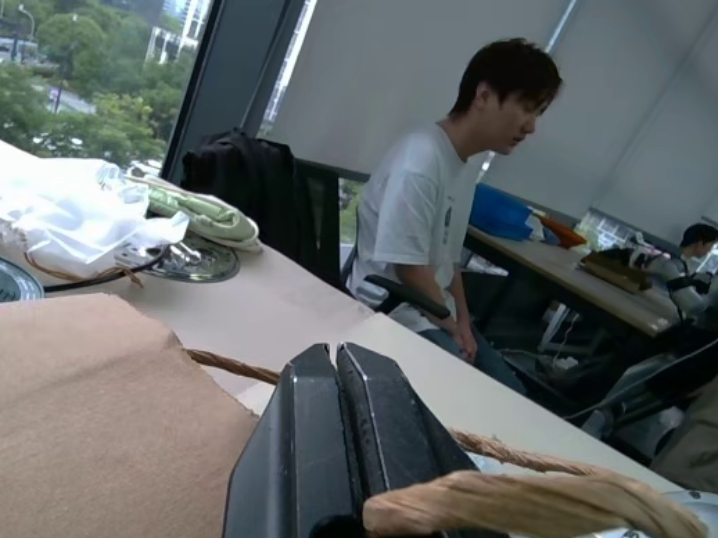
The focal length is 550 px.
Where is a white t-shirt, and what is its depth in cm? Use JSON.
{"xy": [409, 228], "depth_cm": 119.8}
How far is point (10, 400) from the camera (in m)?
0.116
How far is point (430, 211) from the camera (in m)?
1.201
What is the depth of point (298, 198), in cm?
102.6
